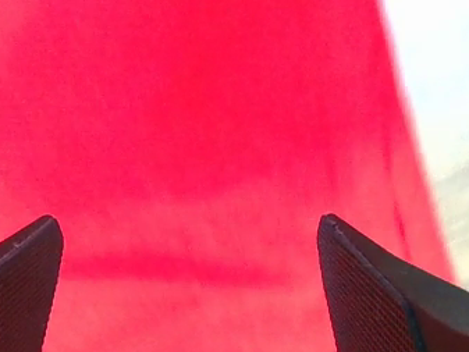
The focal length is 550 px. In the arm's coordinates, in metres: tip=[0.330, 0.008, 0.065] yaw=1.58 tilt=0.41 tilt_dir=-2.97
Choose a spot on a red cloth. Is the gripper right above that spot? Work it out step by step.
Red cloth: at (103, 24)
Going straight down, the gripper lands at: (201, 142)
Offset right in the picture ≈ -0.032 m
Offset up in the picture ≈ 0.043 m
Picture right, in the arm's axes = (cos(yaw), sin(yaw)) = (cos(1.58), sin(1.58)) = (-0.009, 1.000)
Picture up, in the arm's axes = (-sin(yaw), cos(yaw)) = (-1.000, -0.009)
Move = offset right · picture right + offset up · picture up = -0.032 · (-0.009, 1.000) + 0.043 · (-1.000, -0.009) = (-0.043, -0.032) m
Target = tip + move = (0.330, 0.008) + (-0.043, -0.032) = (0.287, -0.024) m
Length of the move = √((-0.043)² + (-0.032)²) = 0.054 m
Lined up (within 0.02 m)? 0.054 ≥ 0.02, so no
